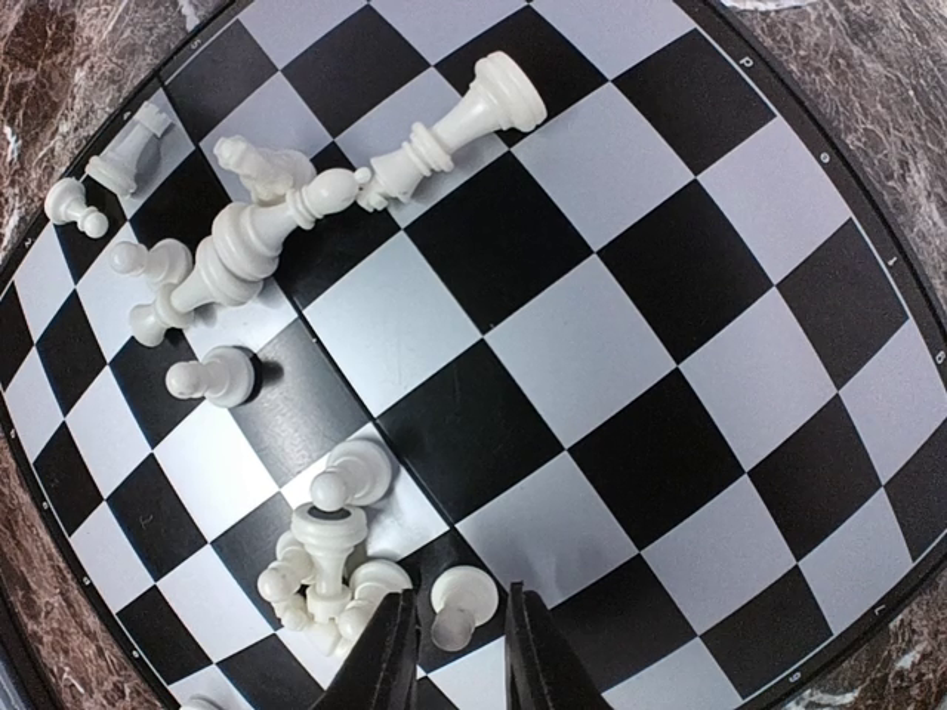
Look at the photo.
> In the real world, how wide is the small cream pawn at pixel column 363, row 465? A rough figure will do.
14 millimetres.
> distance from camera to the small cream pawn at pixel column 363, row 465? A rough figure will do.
111 millimetres.
